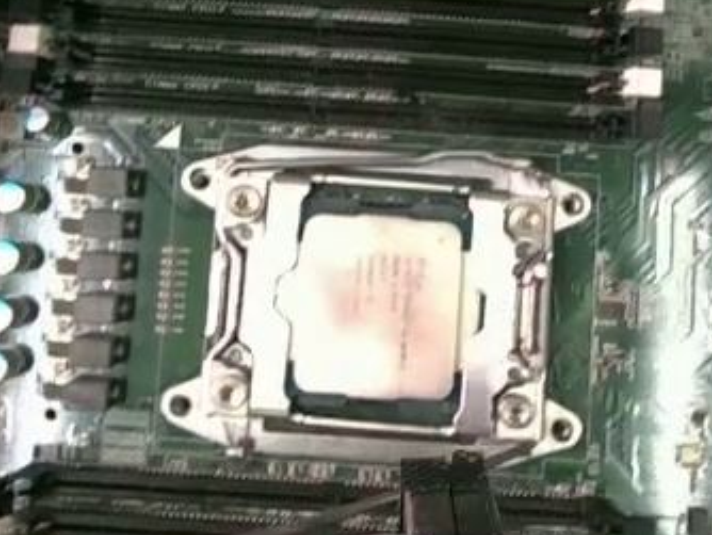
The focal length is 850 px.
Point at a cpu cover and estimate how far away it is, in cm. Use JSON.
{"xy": [256, 286], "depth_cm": 20.5}
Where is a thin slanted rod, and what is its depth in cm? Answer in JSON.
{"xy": [327, 519], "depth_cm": 20.0}
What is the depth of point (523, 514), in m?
0.20
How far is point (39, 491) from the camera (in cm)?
19.8
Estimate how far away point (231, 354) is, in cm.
20.5
